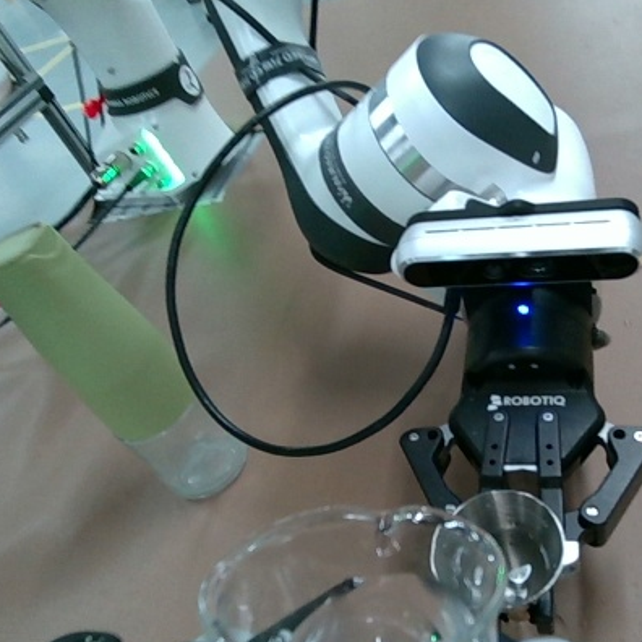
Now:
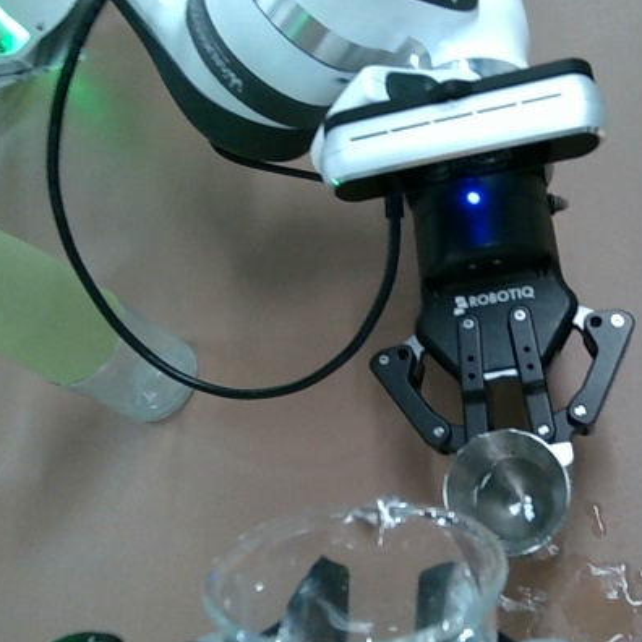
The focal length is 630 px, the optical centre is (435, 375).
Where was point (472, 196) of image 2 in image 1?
[522, 308]
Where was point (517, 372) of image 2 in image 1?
[537, 467]
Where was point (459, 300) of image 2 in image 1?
[494, 398]
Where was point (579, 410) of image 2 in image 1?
[591, 511]
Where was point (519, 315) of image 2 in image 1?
[548, 416]
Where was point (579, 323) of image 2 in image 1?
[604, 436]
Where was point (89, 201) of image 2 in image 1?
[192, 307]
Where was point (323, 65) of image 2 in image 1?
[421, 194]
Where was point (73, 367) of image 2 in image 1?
[141, 425]
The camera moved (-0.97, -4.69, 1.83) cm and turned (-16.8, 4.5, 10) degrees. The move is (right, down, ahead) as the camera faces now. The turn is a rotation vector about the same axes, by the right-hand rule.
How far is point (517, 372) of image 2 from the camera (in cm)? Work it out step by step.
In image 1: (537, 467)
Lens distortion: small
With the camera's turn undone = (537, 467) rotated by (16.8, -4.5, -10) degrees = (485, 267)
Parallax in y = 267 - 372 = -105 px
Pixels from centre = 267 - 375 = -108 px
Depth = (focal length * move down - pixels from centre * move ahead) / parallax = (630 * (-4.69) - (-108) * 1.83) / (-105) = (-2954.7 - (-197.64)) / (-105) = -2757.06 / (-105) = 26.3 cm
